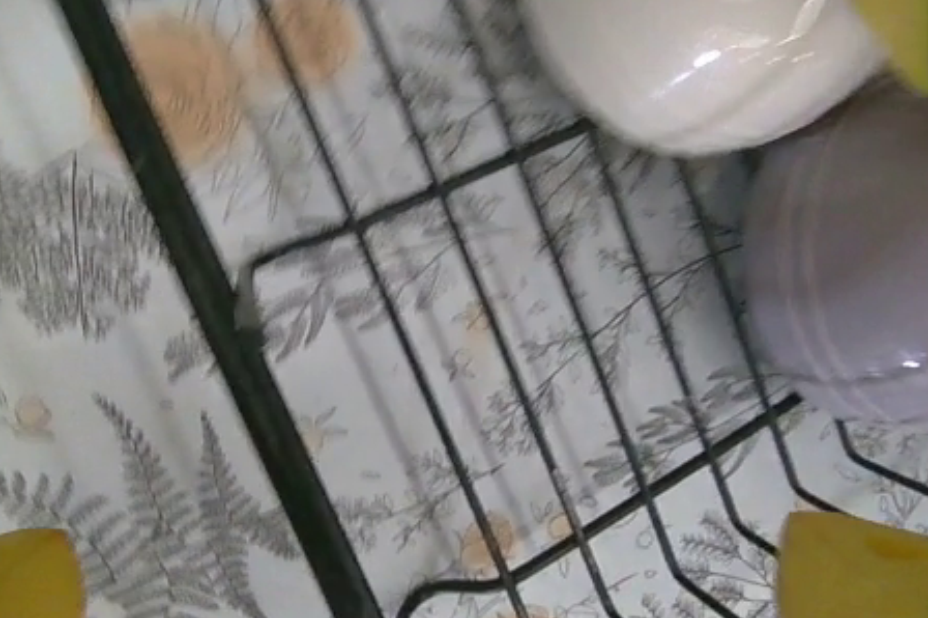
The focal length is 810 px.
| measured fingertip distance to the dimpled cup near (904,222) | 18.1 centimetres |
